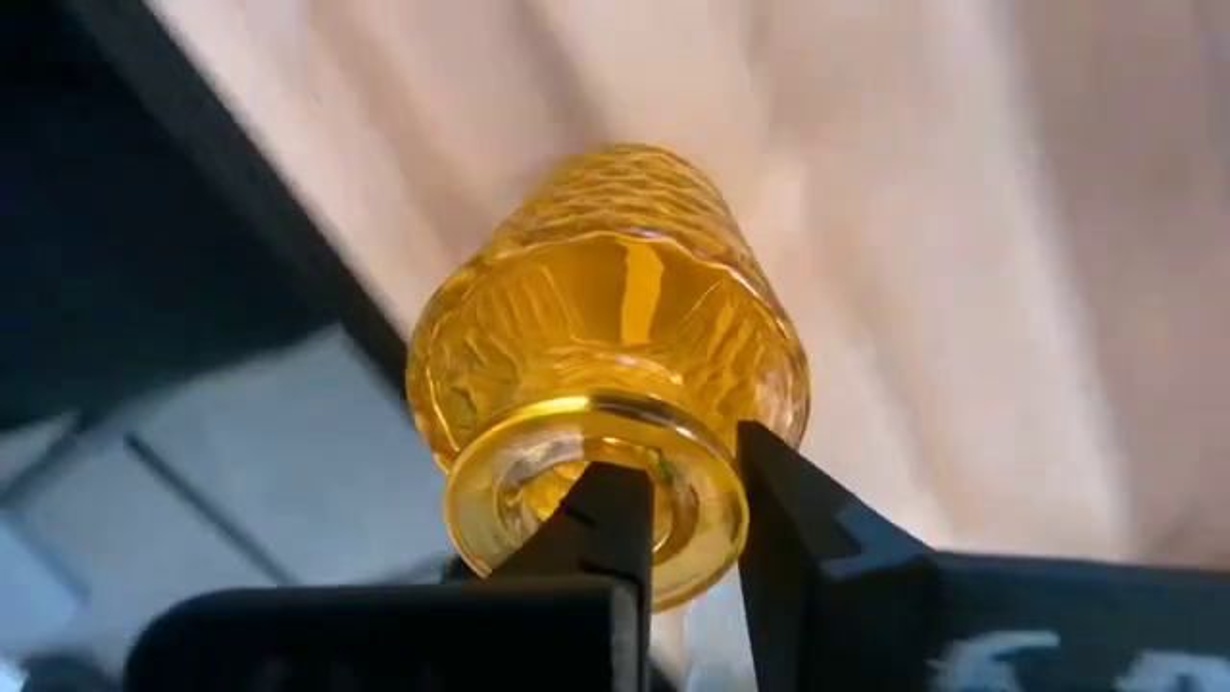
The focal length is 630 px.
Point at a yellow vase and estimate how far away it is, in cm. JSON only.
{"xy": [604, 345], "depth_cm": 9.9}
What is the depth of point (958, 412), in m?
0.194
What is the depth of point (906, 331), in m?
0.183
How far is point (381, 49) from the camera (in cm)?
16.6
